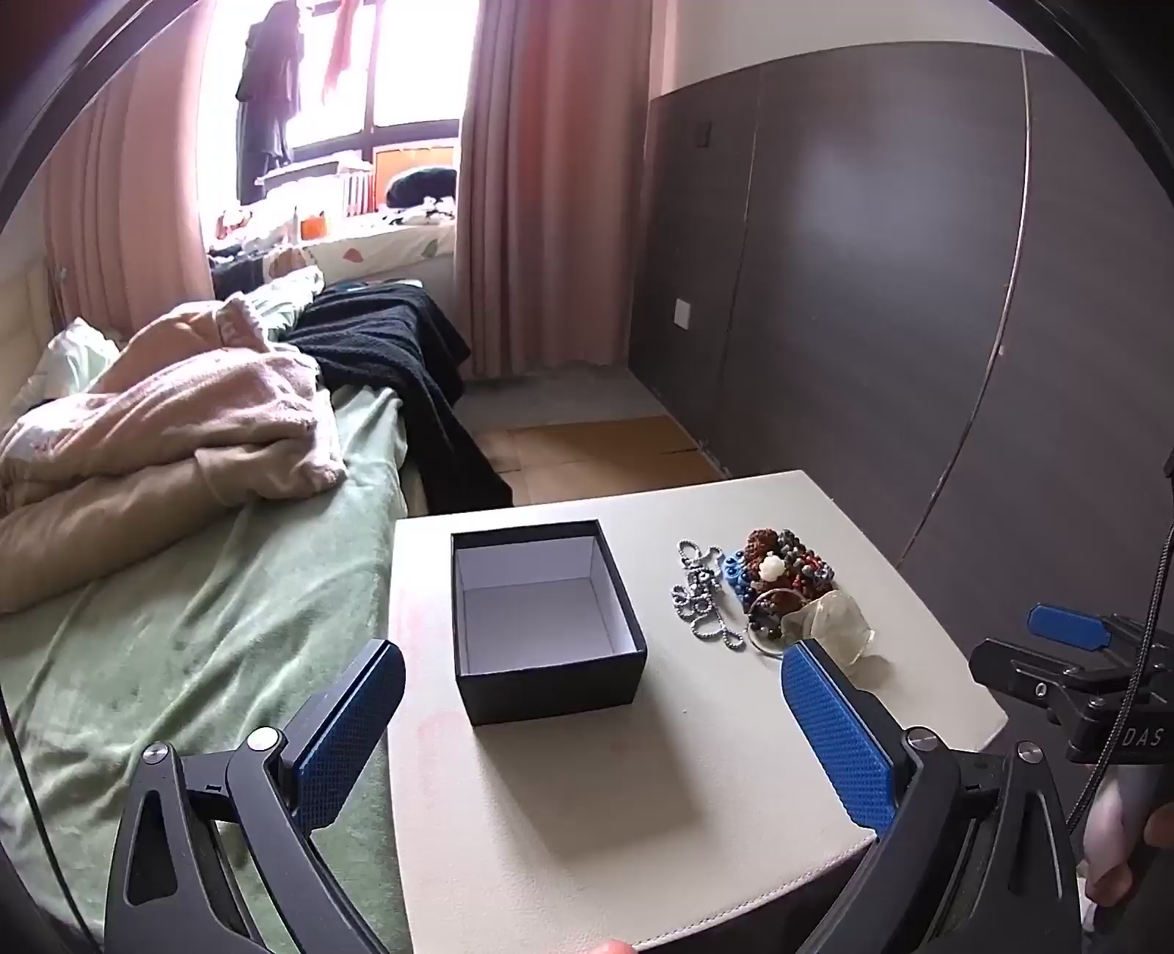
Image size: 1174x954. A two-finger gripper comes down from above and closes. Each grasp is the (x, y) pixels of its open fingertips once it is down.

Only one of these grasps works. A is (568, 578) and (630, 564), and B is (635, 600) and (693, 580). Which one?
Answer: A

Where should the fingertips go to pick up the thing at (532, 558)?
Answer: [[591, 635], [645, 619]]

